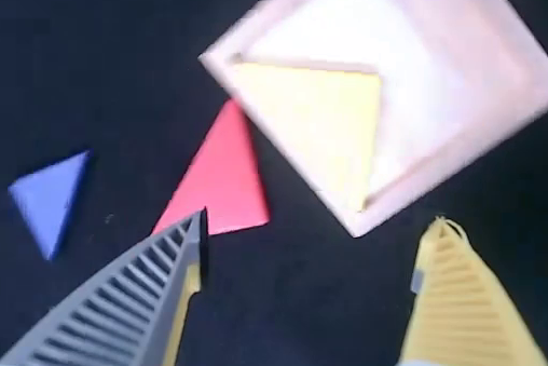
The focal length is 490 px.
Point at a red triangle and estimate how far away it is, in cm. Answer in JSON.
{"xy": [220, 184], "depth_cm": 25.6}
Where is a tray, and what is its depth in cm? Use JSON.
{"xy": [499, 43], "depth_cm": 23.0}
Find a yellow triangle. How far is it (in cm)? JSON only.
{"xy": [322, 119], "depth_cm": 23.9}
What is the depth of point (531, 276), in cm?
25.1
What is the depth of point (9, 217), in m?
0.281
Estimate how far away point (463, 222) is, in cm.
24.9
